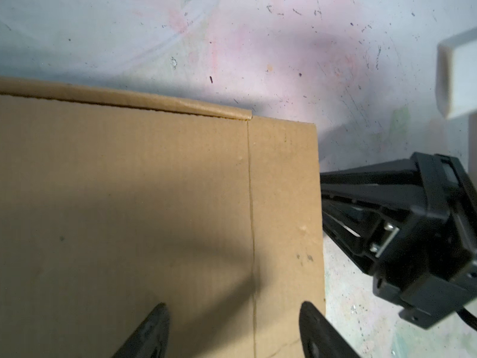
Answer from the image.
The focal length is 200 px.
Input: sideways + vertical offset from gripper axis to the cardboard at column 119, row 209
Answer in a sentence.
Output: In the end effector's frame, pointing the fingers straight at the cardboard at column 119, row 209 calls for a shift of 0.052 m to the left and 0.040 m up.
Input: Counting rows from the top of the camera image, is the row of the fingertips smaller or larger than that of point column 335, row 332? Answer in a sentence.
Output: The row number is smaller for the fingertips.
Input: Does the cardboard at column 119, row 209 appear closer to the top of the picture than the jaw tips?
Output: Yes.
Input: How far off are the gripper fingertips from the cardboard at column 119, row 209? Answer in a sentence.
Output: The cardboard at column 119, row 209 is located 0.069 m from the end effector's fingertips.
